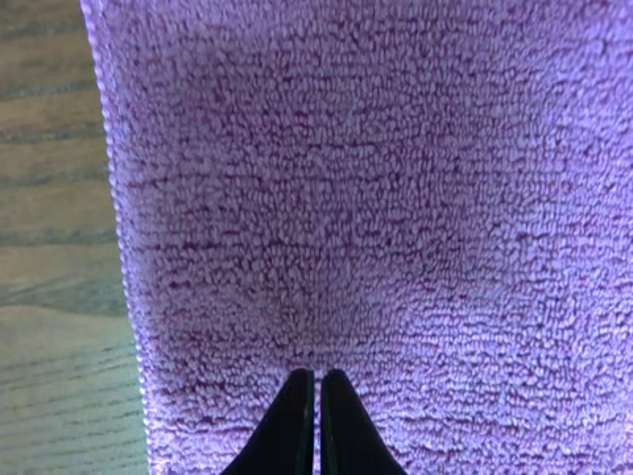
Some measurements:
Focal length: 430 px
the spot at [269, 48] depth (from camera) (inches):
3.7
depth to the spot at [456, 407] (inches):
4.4
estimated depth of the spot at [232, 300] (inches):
4.1
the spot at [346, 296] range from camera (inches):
4.1
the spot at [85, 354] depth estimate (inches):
4.1
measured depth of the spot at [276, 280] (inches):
4.1
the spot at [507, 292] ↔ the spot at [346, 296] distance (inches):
1.6
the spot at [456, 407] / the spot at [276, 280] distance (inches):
2.3
